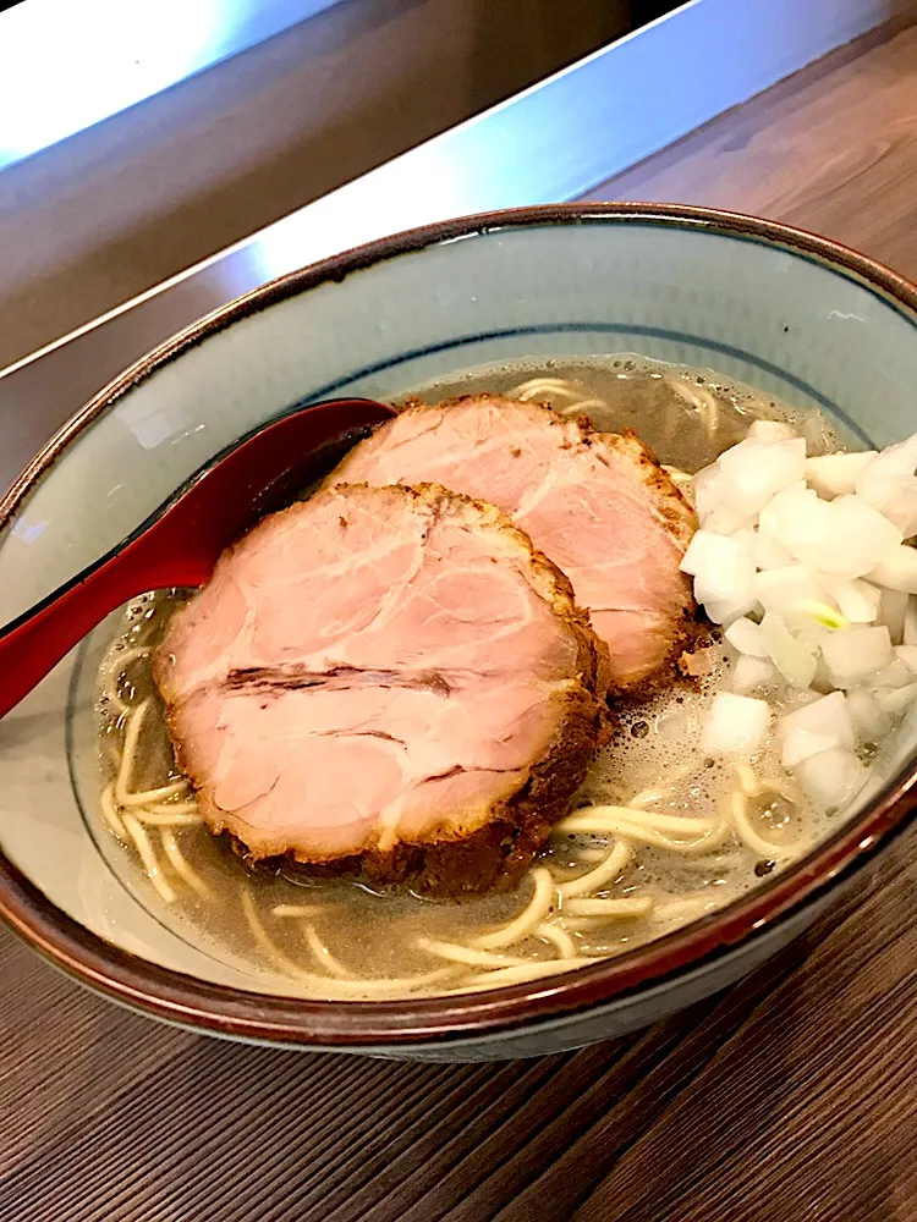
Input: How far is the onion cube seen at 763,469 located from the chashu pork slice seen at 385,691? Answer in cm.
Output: Around 8.1 cm.
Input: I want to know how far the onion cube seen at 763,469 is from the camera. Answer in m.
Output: About 0.296 m from the camera.
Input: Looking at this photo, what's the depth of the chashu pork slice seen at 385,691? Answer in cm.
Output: 28.5 cm from the camera.
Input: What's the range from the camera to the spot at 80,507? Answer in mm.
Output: It's about 313 mm away.
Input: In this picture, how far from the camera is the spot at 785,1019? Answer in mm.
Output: Maybe 258 mm.
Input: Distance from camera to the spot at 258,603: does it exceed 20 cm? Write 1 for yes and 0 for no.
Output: 1
